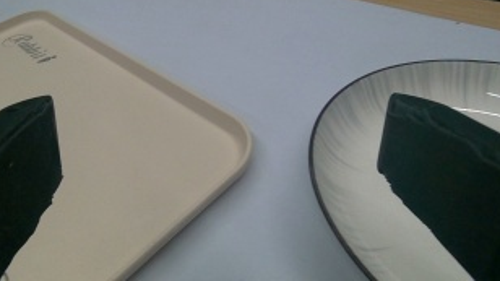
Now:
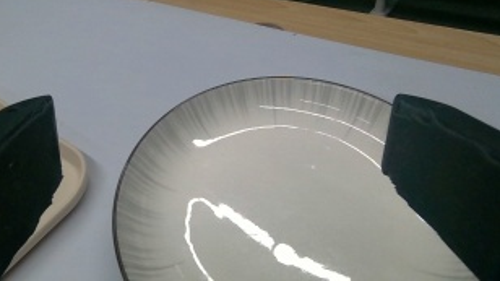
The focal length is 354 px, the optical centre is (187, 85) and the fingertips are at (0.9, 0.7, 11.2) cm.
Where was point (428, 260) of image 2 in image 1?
out of view
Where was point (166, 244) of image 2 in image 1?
[361, 225]
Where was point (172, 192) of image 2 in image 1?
[356, 171]
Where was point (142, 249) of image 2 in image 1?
[345, 225]
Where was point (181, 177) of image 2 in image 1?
[361, 157]
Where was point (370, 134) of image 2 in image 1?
out of view
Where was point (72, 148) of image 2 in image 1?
[239, 121]
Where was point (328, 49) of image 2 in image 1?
out of view
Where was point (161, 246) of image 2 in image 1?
[360, 226]
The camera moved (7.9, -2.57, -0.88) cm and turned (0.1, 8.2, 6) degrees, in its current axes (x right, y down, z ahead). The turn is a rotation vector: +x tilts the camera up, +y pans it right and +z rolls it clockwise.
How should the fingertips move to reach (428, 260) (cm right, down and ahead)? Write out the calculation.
Match in image 1: out of view, so can't triangulate
Depth ≈ 17.5 cm
Right of the camera = (x - centre x) * depth / focal length = (428 - 187) * 17.5 / 354 = 11.9 cm
Down from the camera = (y - centre y) * depth / focal length = (260 - 85) * 17.5 / 354 = 8.7 cm
Offset = (right, down, depth) - fingertips = (11.9, 8.7, 17.5) - (0.9, 0.7, 11.2) = (11.0, 8.0, 6.3) cm
If I closed now, would that point be between the fingertips? no
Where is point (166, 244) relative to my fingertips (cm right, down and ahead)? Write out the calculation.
Match in image 1: (361, 225)
Lens distortion: small
Corrected for the turn = (361, 225) rotated by (-0.1, -8.2, -6) degrees = (315, 202)
Disparity in x = 315 - 166 = 149 px
Pixels from centre = 315 - 187 = 128 px
Depth = (focal length * move right - pixels from centre * move ahead) / disparity = (354 * 7.9 - 128 * (-0.88)) / 149 = (2796.6 - (-112.64)) / 149 = 2909.24 / 149 = 19.5 cm
Right of the camera = (x - centre x) * depth / focal length = (166 - 187) * 19.5 / 354 = -1.2 cm
Down from the camera = (y - centre y) * depth / focal length = (244 - 85) * 19.5 / 354 = 8.8 cm
Offset = (right, down, depth) - fingertips = (-1.2, 8.8, 19.5) - (0.9, 0.7, 11.2) = (-2.1, 8.1, 8.3) cm
If I closed now, would that point be between the fingertips? no
